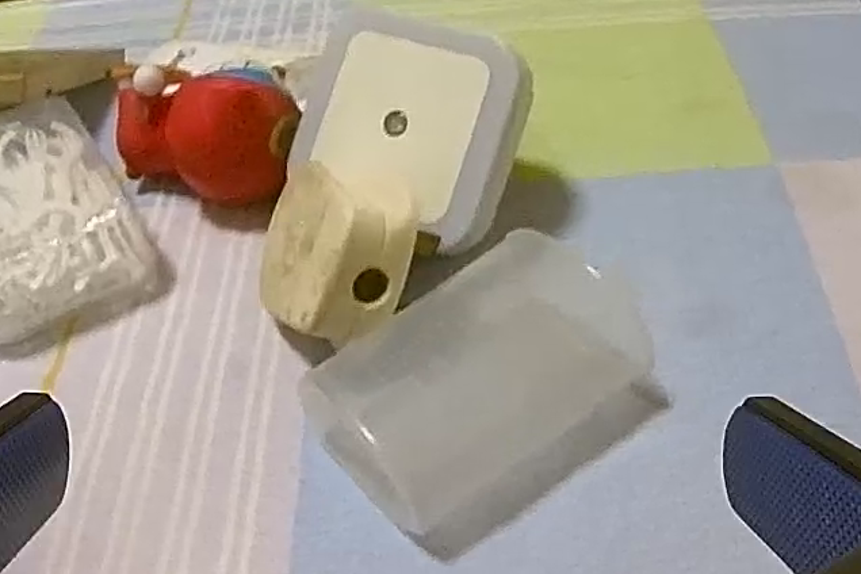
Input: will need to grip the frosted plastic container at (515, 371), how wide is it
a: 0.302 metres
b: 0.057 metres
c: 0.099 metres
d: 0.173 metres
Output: b: 0.057 metres
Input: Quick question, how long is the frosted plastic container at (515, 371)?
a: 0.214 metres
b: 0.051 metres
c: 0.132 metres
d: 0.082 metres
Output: d: 0.082 metres
